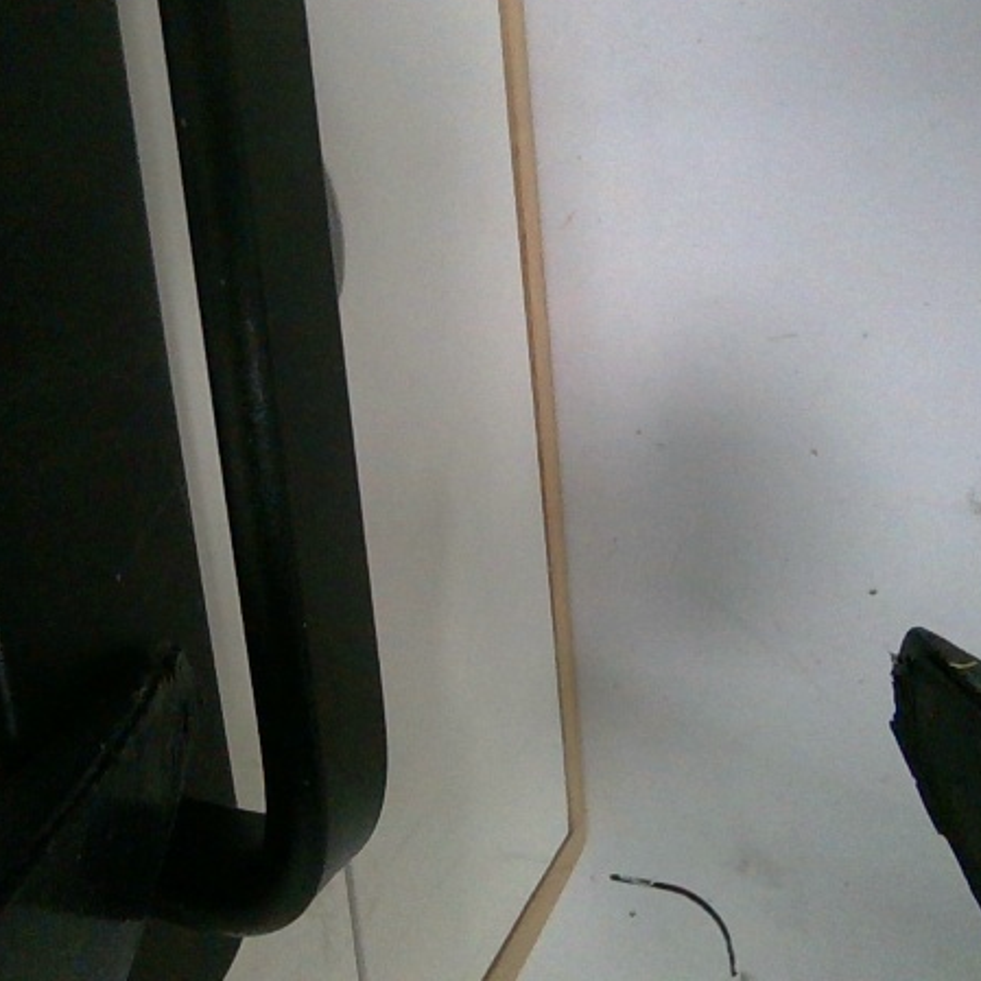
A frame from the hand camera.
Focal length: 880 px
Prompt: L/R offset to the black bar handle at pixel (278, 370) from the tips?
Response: That's 24 mm to the left.

